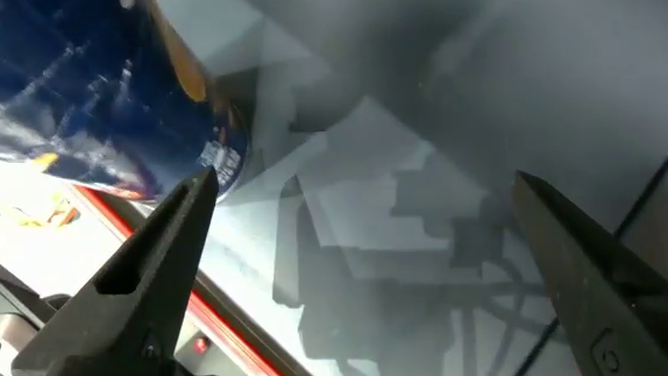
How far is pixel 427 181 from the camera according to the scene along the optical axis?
0.190 metres

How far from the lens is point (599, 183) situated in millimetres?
185

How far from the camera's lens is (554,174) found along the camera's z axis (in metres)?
0.187

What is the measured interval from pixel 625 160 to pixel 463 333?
0.118 meters

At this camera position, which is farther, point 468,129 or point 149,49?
point 468,129

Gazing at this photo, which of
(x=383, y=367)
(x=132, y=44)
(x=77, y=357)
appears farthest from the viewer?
(x=383, y=367)

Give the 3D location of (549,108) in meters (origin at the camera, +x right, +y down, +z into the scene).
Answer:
(0.111, -0.041, 0.194)

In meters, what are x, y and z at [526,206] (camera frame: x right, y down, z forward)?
(0.054, 0.005, 0.106)

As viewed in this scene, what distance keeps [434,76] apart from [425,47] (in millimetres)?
18

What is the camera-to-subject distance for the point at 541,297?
176 mm

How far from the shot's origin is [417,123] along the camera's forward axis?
7.76 inches

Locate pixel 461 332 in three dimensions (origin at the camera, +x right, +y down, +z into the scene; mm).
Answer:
(59, 67, 175)

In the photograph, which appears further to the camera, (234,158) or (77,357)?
(234,158)

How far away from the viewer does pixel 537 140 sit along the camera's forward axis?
0.191 m

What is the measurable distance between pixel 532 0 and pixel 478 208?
0.400ft

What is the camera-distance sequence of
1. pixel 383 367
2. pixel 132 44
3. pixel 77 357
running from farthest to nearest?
pixel 383 367
pixel 132 44
pixel 77 357

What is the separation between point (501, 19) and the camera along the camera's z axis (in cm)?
20.7

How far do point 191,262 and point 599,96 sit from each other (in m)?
0.209

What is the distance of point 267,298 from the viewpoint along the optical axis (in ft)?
0.615

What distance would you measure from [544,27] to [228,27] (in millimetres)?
174

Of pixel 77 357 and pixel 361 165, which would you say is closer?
pixel 77 357

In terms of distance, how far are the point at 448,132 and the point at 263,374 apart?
0.152m

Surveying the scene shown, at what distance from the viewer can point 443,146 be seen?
19.4cm
